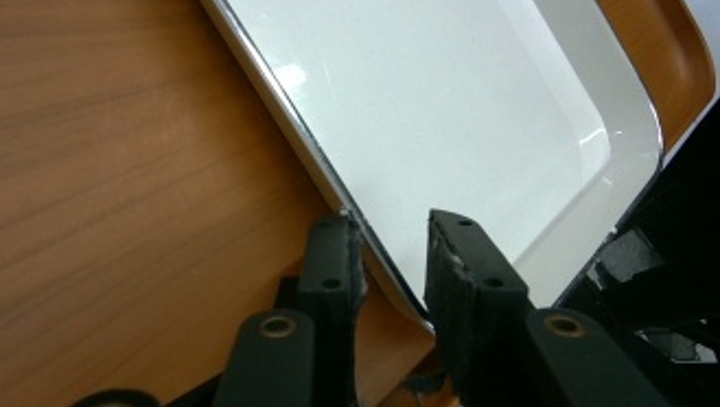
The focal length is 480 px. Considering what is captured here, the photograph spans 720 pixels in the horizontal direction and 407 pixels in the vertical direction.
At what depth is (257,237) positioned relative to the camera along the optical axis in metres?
0.113

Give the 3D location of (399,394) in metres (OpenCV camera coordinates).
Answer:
(0.009, 0.046, 0.113)

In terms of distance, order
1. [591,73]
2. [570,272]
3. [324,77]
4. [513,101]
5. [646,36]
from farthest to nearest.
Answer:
[646,36]
[591,73]
[513,101]
[570,272]
[324,77]

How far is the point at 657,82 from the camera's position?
23.9 cm

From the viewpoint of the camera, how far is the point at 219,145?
0.115m

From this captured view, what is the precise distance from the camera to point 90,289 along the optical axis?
9.2 cm

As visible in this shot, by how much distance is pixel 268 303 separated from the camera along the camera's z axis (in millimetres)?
110

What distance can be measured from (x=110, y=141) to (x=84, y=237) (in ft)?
0.072

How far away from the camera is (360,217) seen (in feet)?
0.323

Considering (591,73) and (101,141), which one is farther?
(591,73)

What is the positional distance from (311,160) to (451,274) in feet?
0.127

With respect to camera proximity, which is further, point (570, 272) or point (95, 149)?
point (570, 272)

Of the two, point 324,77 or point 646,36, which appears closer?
point 324,77

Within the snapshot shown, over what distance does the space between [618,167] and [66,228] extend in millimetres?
194

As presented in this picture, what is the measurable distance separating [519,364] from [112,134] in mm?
93

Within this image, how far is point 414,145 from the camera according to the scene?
0.486ft

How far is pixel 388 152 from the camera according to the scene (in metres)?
0.142

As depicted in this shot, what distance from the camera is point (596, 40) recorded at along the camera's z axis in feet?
0.649

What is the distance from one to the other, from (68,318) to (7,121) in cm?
4.1

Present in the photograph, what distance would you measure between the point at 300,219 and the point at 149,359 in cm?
4.7

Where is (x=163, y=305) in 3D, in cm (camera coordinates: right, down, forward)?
(-4.1, 2.1, 9.8)

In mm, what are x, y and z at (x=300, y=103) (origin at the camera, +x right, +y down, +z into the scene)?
(-16, -27, 130)

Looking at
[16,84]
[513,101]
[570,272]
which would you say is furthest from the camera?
[513,101]
